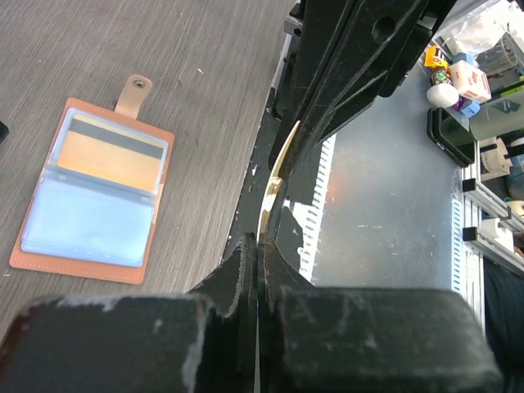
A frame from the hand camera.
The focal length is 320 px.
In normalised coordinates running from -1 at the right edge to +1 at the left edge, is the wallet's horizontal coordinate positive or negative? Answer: positive
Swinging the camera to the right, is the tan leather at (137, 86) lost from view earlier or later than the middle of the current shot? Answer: earlier
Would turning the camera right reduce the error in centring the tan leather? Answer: no
